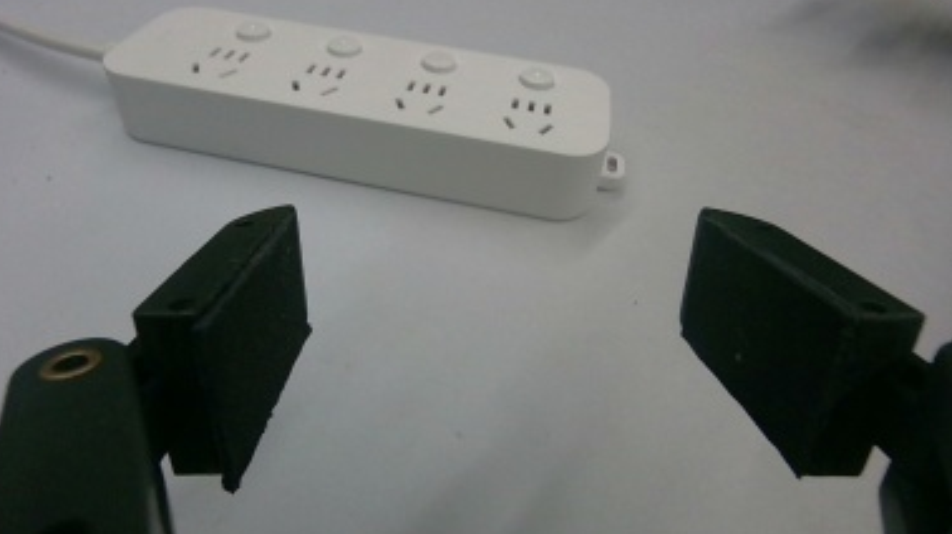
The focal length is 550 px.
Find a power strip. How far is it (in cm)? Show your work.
Location: (434, 122)
Edge pixels: (104, 57), (606, 152)
Span in pixels = √((606 − 104)² + (152 − 57)²) = 511 px
Actual span ≈ 20.1 cm
Distance from the camera = focal length × actual span ÷ span in pixels = 550 × 20.1 ÷ 511 = 21.6 cm
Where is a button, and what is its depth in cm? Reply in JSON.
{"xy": [439, 61], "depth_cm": 23.0}
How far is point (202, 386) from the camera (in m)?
0.072
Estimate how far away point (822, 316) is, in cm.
7.6
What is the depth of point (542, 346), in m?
0.173
